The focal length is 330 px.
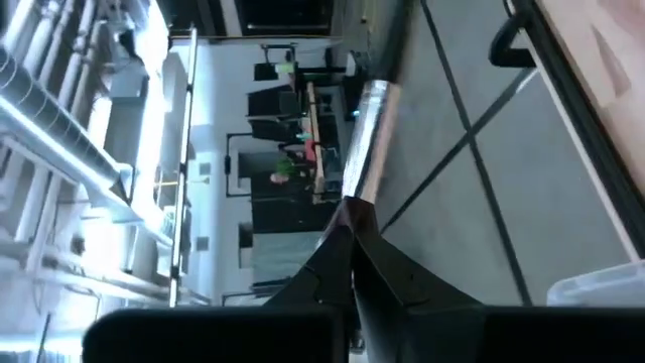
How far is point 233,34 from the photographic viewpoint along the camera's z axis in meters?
5.17

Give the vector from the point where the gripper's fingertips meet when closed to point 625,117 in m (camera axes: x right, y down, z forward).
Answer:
(0.347, -0.099, 0.274)

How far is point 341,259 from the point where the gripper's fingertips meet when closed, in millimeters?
32

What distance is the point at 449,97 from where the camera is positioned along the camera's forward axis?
2481 mm

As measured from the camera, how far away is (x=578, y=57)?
17.25 inches

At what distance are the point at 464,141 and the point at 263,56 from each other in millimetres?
3801

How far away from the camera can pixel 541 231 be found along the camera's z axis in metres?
1.66

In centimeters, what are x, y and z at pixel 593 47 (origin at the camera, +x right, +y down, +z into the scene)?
(34.8, -17.7, 41.8)

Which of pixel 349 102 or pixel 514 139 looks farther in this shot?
pixel 349 102

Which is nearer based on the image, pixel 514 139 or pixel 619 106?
pixel 619 106

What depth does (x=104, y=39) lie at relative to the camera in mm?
3538

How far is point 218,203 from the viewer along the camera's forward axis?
4.63 m

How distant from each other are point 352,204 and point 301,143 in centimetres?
397.8

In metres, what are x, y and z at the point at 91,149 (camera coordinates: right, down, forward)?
(-1.837, -0.277, 2.548)

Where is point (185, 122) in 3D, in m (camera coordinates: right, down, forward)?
(-1.859, -0.837, 4.368)

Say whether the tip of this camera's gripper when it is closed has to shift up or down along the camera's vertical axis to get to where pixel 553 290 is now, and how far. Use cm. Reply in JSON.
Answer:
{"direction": "down", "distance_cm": 8.5}

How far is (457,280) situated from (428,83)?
1656 millimetres

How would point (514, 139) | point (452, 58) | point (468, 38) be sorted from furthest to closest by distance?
point (452, 58), point (468, 38), point (514, 139)

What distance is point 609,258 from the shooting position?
1.31 meters

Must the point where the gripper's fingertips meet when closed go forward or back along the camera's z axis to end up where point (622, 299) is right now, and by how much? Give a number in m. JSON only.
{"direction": "forward", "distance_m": 0.168}

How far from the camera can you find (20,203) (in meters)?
2.35

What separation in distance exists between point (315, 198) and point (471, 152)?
2288 mm

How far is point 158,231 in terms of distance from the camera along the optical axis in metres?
3.85

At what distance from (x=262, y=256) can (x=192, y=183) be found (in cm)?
158.3

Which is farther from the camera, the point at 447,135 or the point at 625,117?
the point at 447,135

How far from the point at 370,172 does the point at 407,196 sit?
11.384 ft

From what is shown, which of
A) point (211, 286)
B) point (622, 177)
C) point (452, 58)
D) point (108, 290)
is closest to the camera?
point (622, 177)
